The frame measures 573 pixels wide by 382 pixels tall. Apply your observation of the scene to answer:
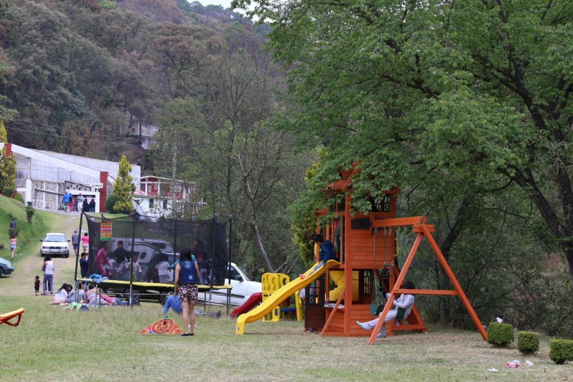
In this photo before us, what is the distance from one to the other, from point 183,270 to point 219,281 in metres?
4.69

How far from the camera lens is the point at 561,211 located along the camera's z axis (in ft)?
59.6

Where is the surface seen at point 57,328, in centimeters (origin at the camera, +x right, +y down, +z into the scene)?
(-440, 263, 1375)

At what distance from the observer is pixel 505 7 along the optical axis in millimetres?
15195

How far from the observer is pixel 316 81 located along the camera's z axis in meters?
16.5

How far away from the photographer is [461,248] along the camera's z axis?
19.0m

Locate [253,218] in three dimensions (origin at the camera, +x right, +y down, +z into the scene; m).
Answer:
(-1.21, 1.01, 26.00)

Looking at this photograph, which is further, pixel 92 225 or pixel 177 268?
pixel 92 225

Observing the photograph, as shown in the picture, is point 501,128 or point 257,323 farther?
point 257,323

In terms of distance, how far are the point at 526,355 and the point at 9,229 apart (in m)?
37.3

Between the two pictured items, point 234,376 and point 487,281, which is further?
point 487,281

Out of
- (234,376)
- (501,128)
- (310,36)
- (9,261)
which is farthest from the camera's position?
(9,261)

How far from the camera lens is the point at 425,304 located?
800 inches

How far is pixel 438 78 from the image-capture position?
1421 centimetres

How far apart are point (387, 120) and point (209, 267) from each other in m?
6.09

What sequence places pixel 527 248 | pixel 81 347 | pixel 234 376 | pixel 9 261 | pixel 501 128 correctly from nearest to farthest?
1. pixel 234 376
2. pixel 81 347
3. pixel 501 128
4. pixel 527 248
5. pixel 9 261

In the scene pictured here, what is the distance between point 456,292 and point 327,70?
566 centimetres

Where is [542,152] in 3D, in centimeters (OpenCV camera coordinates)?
(529, -79, 1482)

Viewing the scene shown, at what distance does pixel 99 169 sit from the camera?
67625 millimetres

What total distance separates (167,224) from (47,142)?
64546 mm

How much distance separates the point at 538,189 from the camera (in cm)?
1510

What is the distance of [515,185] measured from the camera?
17.2 m

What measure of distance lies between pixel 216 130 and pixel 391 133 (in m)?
14.2
